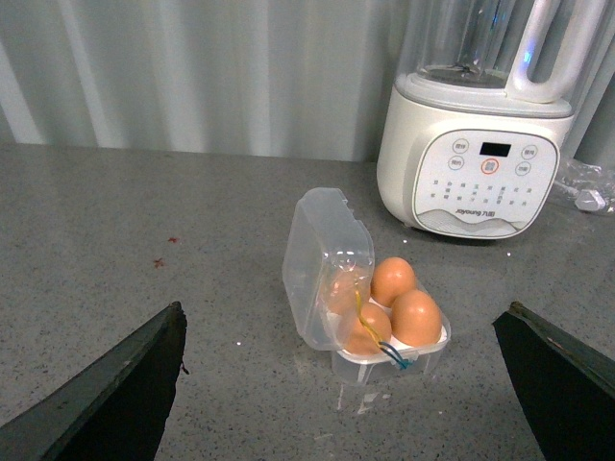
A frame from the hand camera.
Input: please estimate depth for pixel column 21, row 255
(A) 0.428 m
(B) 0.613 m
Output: (A) 0.428 m
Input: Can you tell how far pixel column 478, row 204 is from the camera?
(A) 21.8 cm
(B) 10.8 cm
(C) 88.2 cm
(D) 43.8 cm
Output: (D) 43.8 cm
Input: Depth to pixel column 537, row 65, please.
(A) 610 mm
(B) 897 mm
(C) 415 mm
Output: (C) 415 mm
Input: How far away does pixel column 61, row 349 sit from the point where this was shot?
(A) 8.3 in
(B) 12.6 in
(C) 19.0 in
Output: (B) 12.6 in
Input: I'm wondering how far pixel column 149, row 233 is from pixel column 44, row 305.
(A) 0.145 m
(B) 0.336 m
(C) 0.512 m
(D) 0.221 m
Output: (A) 0.145 m
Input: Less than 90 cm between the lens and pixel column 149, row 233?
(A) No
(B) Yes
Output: (B) Yes
